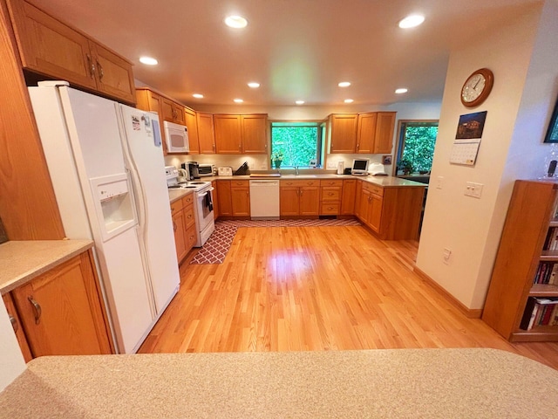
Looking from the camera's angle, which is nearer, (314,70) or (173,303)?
(173,303)

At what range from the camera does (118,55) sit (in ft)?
5.61

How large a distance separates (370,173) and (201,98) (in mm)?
3662

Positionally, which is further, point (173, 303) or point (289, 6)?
point (173, 303)

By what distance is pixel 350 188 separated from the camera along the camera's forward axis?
4.61m

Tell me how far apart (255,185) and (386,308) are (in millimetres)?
3196

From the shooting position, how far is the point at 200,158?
495cm

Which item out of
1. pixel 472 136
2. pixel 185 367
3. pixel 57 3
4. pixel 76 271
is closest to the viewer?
pixel 185 367

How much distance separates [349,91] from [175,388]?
4.12 m

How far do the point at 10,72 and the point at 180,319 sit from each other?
191 centimetres

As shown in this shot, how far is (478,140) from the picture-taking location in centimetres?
183

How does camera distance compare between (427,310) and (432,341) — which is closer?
(432,341)

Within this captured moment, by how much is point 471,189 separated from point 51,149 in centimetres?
296

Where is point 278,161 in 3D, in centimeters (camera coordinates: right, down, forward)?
(-1, -109, 500)

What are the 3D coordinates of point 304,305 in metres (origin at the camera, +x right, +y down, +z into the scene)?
(0.25, 0.92, 2.13)

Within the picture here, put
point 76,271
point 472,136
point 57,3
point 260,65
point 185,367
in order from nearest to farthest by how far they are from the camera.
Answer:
point 185,367
point 76,271
point 57,3
point 472,136
point 260,65

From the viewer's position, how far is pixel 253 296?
89.1 inches

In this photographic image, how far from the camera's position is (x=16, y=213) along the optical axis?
126cm

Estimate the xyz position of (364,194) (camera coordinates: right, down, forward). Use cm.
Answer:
(163, -29, 420)

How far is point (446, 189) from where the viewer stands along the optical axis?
86.4 inches

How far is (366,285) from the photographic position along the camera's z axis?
2430 mm

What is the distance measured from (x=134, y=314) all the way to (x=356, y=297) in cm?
194

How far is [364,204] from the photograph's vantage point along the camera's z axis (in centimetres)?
420
